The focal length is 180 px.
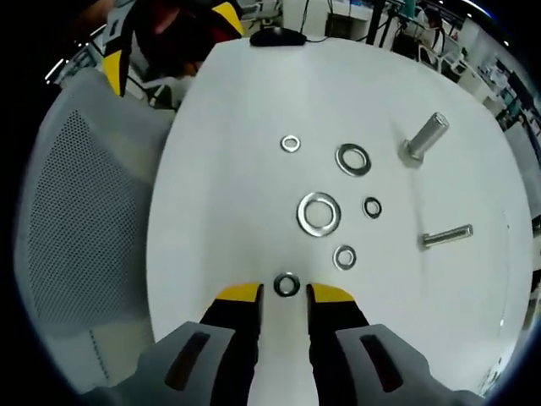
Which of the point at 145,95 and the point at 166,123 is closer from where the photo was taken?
the point at 166,123

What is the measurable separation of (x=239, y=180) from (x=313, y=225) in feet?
0.230

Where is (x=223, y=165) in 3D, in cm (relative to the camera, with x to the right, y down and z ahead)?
(-4.8, -3.7, 15.3)

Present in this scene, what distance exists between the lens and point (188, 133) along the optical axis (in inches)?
6.67

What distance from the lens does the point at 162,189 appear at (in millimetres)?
149

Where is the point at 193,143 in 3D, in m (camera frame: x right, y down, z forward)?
(-0.086, -0.065, 0.164)

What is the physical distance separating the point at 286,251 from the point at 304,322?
57 mm

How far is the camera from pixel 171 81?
49.8cm

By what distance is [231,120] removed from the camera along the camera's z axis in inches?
6.72

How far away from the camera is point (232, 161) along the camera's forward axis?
0.154m

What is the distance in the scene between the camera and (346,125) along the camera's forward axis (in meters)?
0.163

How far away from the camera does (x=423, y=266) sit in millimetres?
115

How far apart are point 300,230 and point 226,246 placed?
5.8 centimetres

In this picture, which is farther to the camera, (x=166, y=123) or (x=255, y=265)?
(x=166, y=123)

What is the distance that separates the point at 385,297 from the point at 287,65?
30.6 cm

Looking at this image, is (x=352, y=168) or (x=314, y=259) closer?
(x=314, y=259)

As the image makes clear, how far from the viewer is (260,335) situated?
4.27 inches
